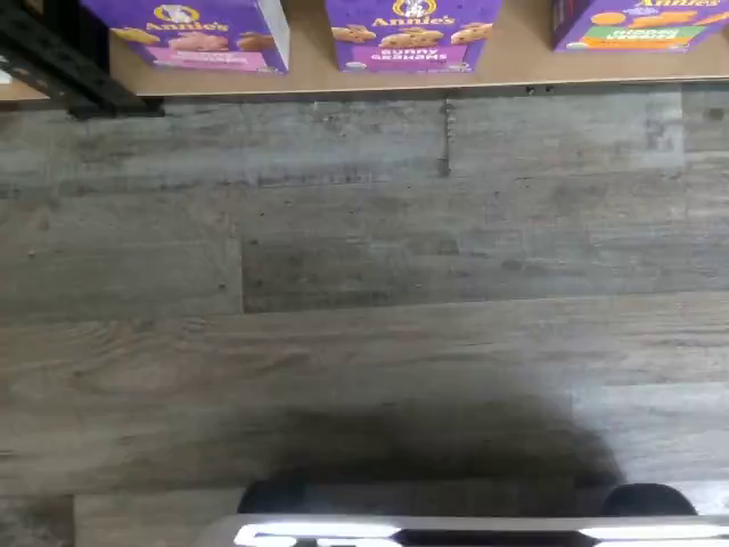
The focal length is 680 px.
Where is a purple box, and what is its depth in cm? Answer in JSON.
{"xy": [381, 34], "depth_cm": 59.6}
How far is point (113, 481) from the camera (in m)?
0.78
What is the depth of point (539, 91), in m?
0.76
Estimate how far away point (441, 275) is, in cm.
77.7
